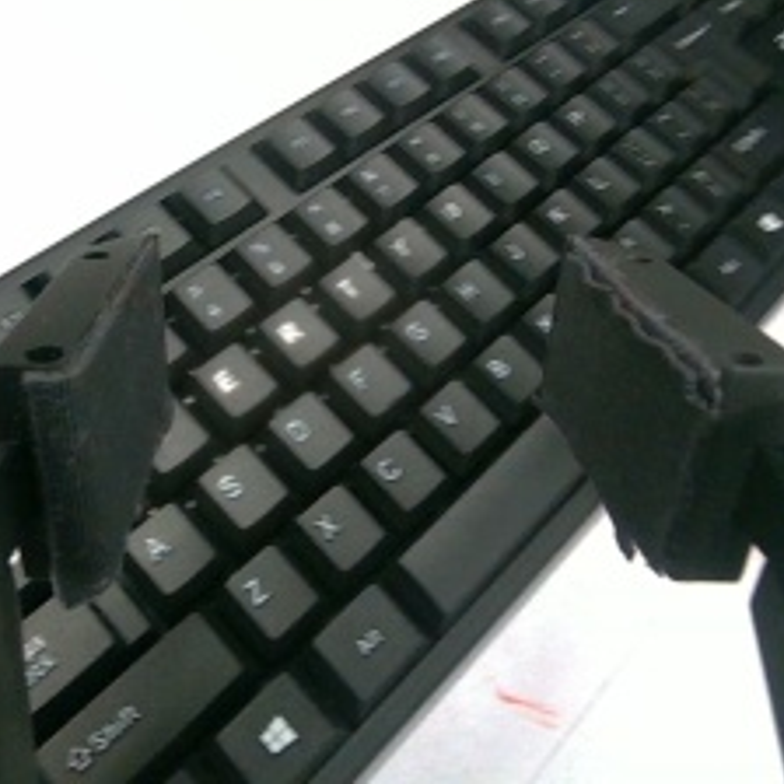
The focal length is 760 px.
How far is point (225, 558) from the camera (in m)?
0.15
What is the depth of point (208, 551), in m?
0.15
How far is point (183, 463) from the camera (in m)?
0.15
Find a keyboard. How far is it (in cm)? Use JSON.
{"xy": [670, 99], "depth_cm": 23.2}
